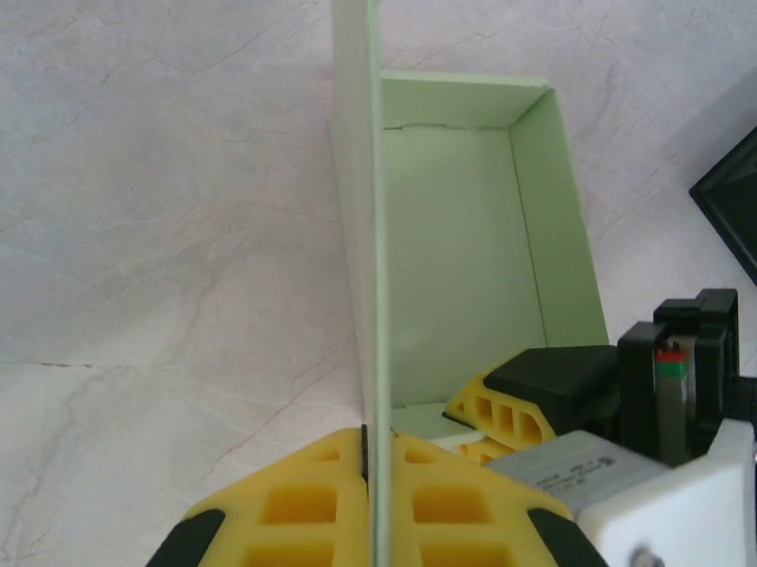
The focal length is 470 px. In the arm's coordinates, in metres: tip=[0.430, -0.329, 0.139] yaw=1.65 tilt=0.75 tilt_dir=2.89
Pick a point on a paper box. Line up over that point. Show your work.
Paper box: pixel (464, 254)
Going straight down, the gripper lands at: (295, 429)
Error right in the image: about 0.080 m
Error up in the image: about 0.083 m
Image right, in the arm's axes = (cos(yaw), sin(yaw)) = (cos(1.65), sin(1.65)) = (-0.079, 0.997)
Image up, in the arm's axes = (-sin(yaw), cos(yaw)) = (-0.997, -0.079)
Move = error right * image right + error up * image up = 0.080 * (-0.079, 0.997) + 0.083 * (-0.997, -0.079) = (-0.089, 0.073) m
Goal = tip + move = (0.430, -0.329) + (-0.089, 0.073) = (0.341, -0.256) m
Distance to move = sqrt((-0.089)^2 + 0.073^2) = 0.115 m
Lined up before the move (within 0.02 m)? 0.115 >= 0.02, so no
